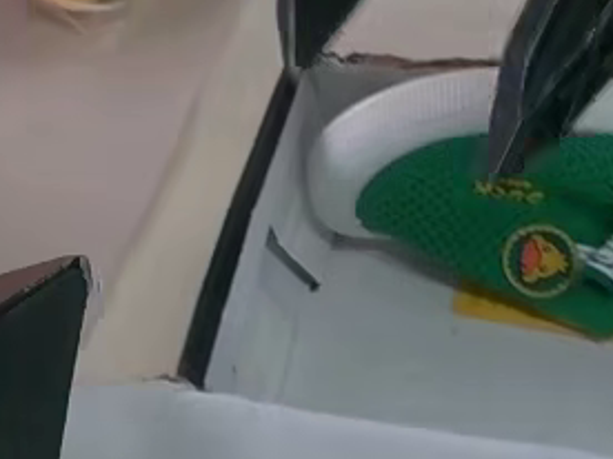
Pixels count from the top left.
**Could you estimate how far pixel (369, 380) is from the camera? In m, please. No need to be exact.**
Around 0.28 meters.

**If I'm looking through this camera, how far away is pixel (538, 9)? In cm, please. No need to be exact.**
Around 16 centimeters.

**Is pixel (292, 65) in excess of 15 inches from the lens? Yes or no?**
No.

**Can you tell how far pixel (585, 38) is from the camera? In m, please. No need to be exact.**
Around 0.15 meters.

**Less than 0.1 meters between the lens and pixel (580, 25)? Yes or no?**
No.

